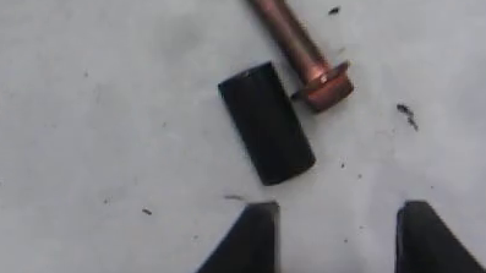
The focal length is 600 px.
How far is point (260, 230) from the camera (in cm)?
9.5
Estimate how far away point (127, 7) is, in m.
0.188
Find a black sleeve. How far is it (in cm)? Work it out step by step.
Location: (267, 123)
Opposite edges: (242, 71), (292, 176)
Apparent span = sqrt((292 - 242)^2 + (176 - 71)^2) = 116 px
Real span: about 3.5 cm
Distance from the camera = focal length * real span / apparent span = 600 * 3.5 / 116 = 18.1 cm
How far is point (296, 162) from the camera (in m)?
0.180
